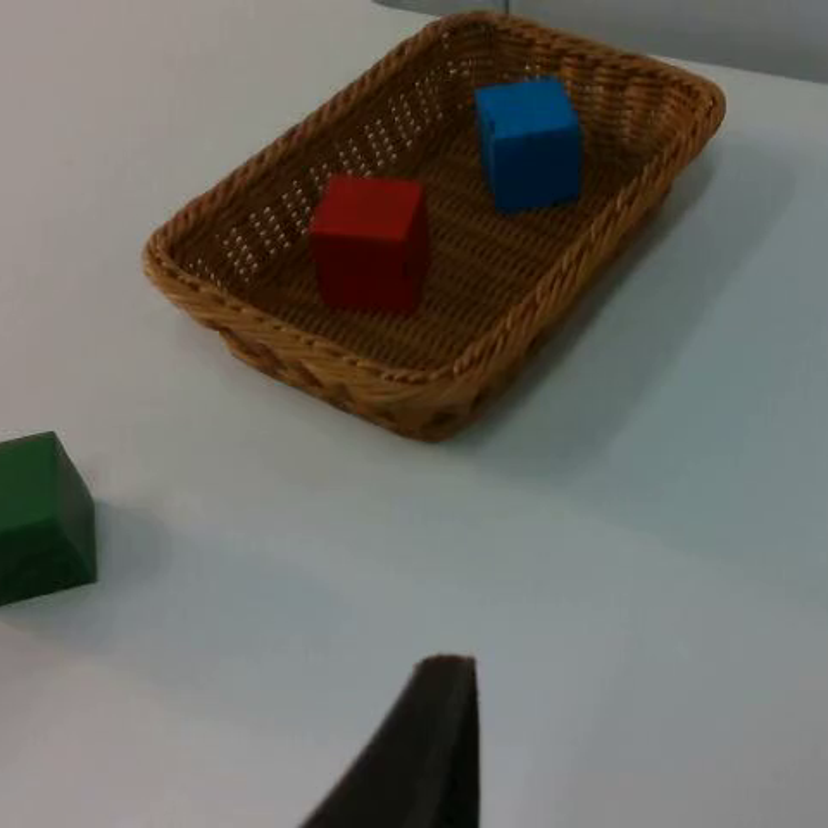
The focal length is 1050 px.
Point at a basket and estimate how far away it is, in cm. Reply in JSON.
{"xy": [540, 311], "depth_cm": 47.8}
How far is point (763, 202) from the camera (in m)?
0.63
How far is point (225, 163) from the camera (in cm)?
66.9
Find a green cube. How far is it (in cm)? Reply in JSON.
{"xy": [26, 520], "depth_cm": 42.9}
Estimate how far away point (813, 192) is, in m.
0.63
